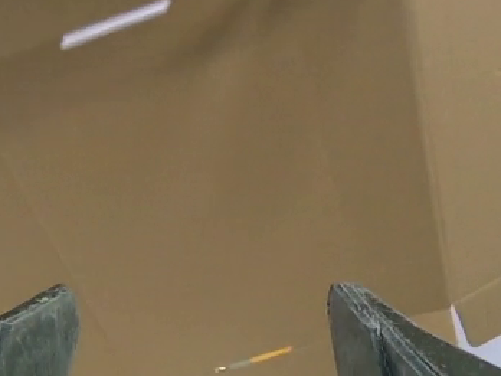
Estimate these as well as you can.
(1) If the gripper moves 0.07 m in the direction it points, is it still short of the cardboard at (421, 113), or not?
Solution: yes
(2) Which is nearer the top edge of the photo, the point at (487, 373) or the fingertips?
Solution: the fingertips
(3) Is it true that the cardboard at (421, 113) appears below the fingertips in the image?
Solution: no
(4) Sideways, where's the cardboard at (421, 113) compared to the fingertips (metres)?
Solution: right by 0.112
